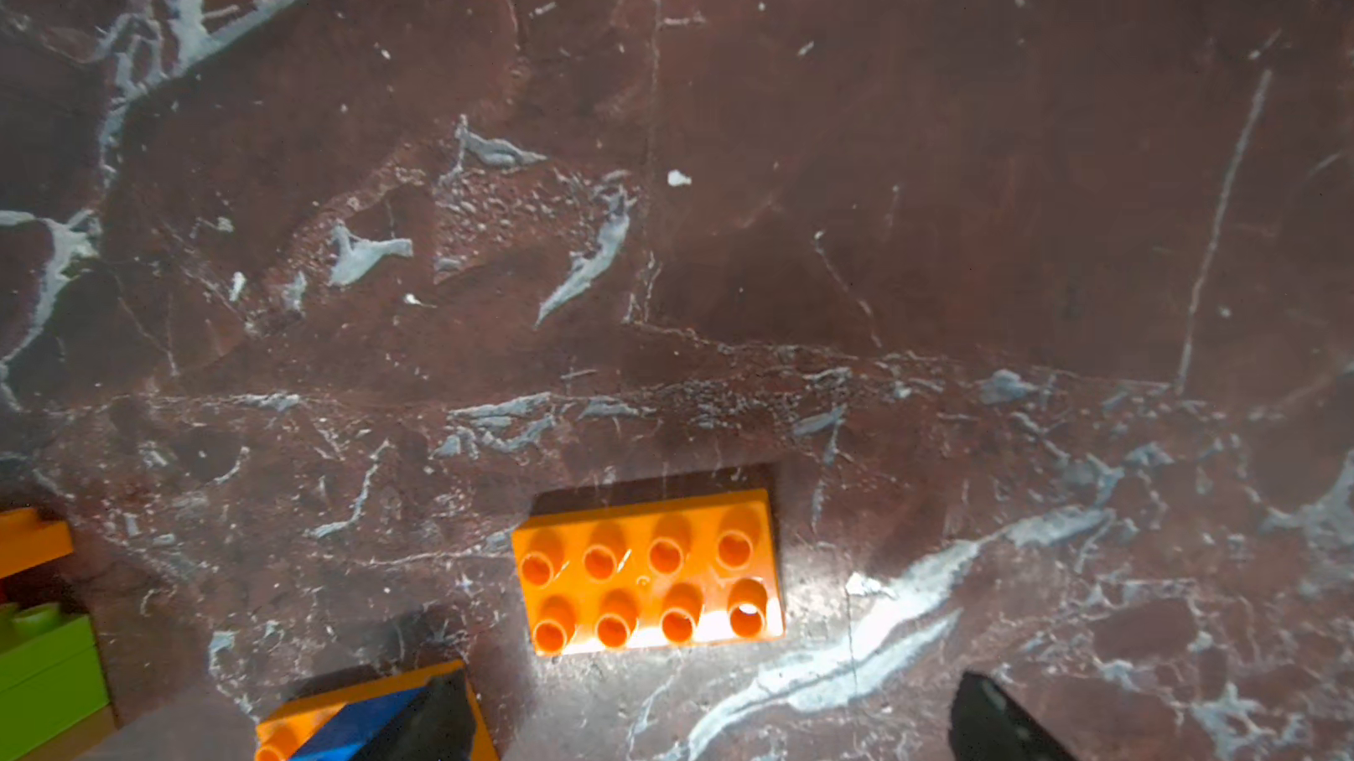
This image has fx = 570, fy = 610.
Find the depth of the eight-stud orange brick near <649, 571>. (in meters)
About 0.137 meters from the camera.

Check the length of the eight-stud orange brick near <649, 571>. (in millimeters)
Approximately 63 millimeters.

